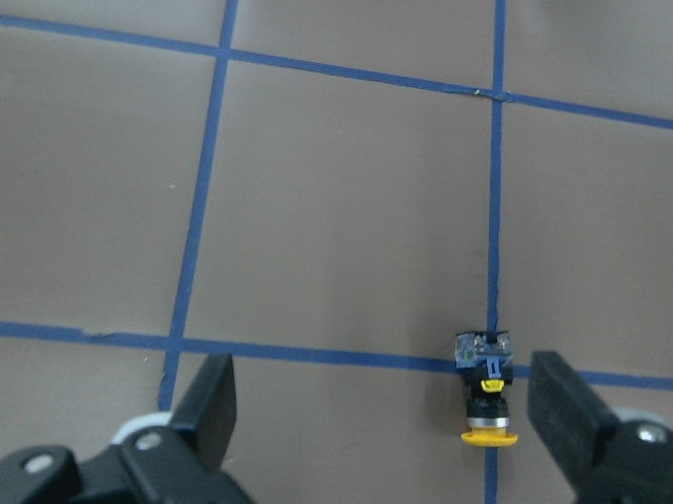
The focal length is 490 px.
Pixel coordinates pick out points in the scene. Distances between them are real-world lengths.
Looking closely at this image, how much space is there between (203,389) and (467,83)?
391mm

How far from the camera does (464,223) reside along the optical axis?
0.41 m

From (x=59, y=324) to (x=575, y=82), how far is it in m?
0.48

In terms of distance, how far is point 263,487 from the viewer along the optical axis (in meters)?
0.34

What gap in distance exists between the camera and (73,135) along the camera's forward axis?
0.37 m

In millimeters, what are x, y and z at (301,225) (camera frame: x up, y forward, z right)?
(20, 384, -34)

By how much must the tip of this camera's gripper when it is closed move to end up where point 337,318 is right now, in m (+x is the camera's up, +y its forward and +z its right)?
(-0.013, 0.212, -0.018)

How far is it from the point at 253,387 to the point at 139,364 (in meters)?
0.08

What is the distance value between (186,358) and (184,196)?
0.12m

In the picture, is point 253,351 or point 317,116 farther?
point 317,116

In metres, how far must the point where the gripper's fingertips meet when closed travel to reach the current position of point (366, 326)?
0.21

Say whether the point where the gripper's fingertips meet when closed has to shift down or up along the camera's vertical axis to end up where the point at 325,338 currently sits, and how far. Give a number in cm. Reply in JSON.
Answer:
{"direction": "down", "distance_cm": 2.7}

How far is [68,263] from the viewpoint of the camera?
1.152ft

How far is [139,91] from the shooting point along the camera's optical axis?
39.0 centimetres

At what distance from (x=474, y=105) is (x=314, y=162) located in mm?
154

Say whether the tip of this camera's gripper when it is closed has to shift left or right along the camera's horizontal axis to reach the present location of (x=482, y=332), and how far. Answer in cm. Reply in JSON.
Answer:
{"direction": "right", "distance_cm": 8.7}

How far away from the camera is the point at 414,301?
1.259 ft

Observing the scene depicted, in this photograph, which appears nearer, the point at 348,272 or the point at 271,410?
the point at 271,410

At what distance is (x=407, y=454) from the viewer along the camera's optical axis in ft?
1.17

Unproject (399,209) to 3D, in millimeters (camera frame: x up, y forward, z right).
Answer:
(33, 400, 44)

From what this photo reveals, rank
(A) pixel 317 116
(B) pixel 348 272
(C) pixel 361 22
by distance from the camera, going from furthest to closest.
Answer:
(C) pixel 361 22 > (A) pixel 317 116 > (B) pixel 348 272

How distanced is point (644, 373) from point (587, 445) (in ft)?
1.15

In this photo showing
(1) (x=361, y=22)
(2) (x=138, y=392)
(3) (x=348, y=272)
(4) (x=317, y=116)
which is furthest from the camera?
(1) (x=361, y=22)

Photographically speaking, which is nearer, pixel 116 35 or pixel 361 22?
pixel 116 35

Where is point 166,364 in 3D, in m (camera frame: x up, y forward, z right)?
(-0.080, 0.345, -0.125)

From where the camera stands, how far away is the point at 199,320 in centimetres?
35.5

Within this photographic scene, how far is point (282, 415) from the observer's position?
0.35m
